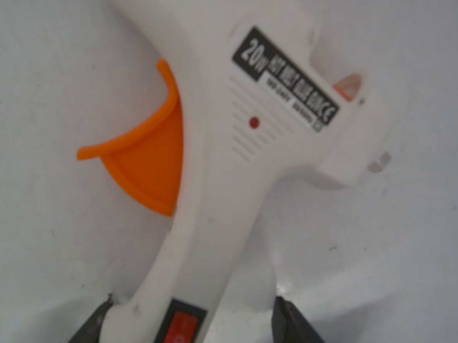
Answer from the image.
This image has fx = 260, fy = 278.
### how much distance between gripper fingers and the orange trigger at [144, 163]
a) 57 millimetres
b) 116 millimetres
a

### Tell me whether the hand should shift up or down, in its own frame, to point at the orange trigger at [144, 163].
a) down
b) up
b

